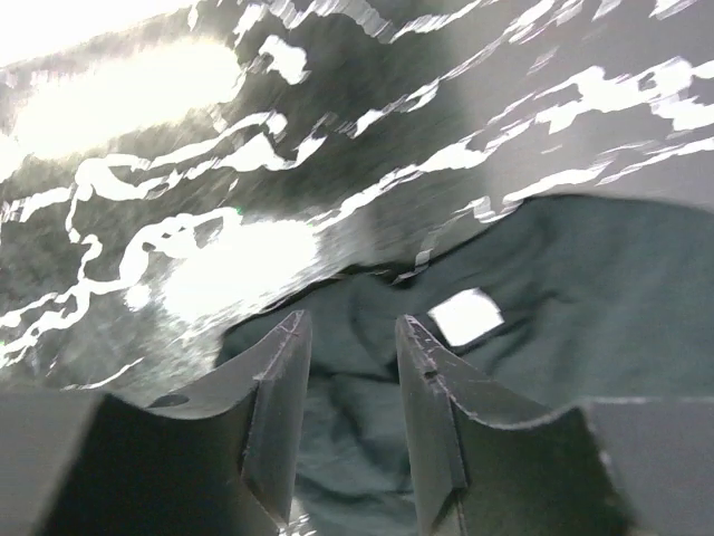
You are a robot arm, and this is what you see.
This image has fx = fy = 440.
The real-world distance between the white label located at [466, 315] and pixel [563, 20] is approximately 17.3 cm.
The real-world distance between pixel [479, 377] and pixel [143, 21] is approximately 20.5 cm.
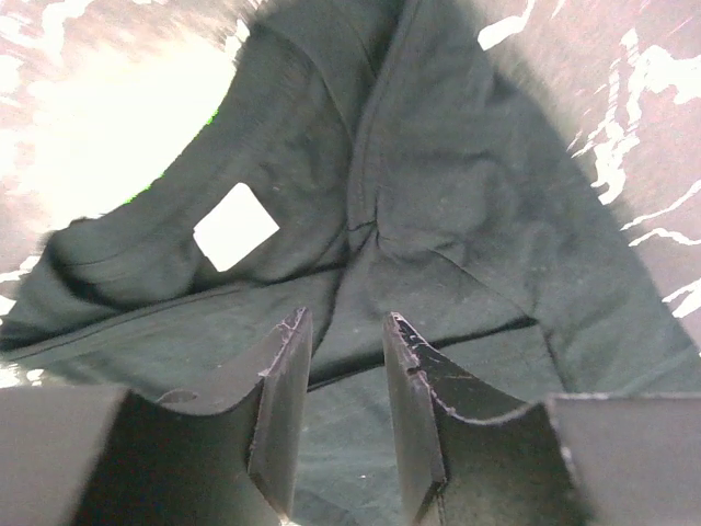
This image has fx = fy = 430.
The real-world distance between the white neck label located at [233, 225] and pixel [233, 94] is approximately 5.7 cm.
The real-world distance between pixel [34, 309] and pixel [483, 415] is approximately 20.7 cm.
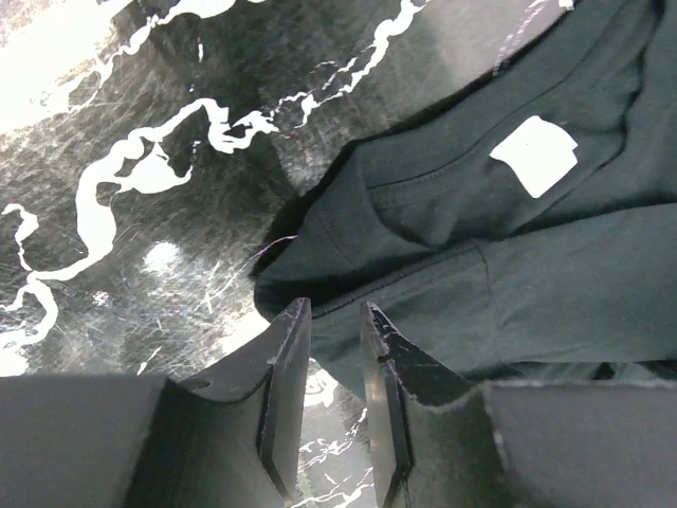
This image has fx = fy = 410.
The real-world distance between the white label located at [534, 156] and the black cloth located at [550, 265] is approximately 6.0 cm.
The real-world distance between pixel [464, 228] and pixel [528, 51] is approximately 7.8 cm.
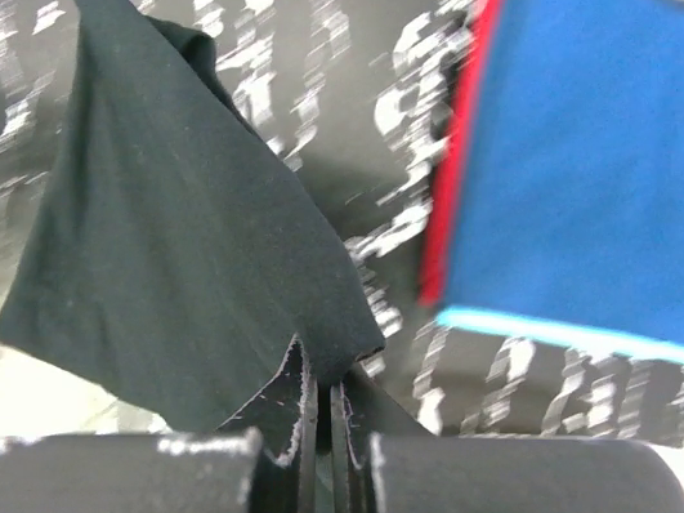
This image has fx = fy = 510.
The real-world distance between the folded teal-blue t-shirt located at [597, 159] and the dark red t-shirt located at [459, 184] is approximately 8.6 cm.
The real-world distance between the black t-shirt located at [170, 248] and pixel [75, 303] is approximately 7.8 cm.
